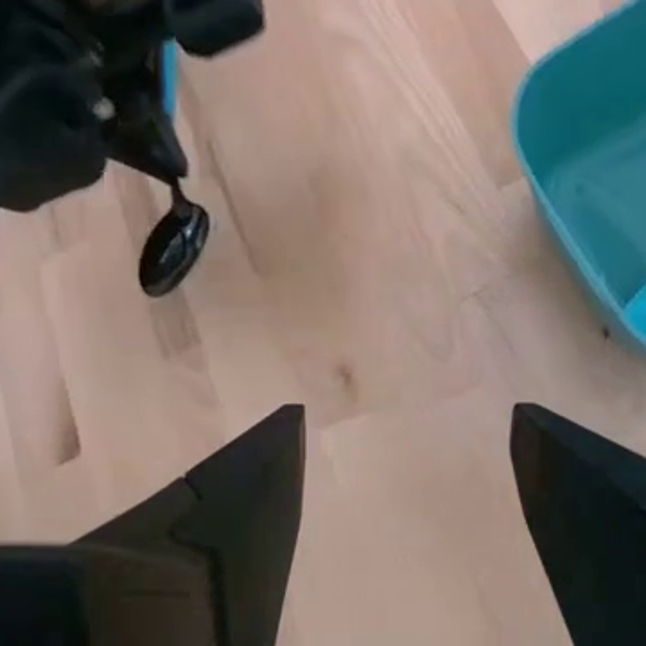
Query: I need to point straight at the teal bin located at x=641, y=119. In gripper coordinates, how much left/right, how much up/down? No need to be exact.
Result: Right 13 cm / up 5 cm
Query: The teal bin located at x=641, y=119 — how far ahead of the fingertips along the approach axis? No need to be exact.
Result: 21 cm
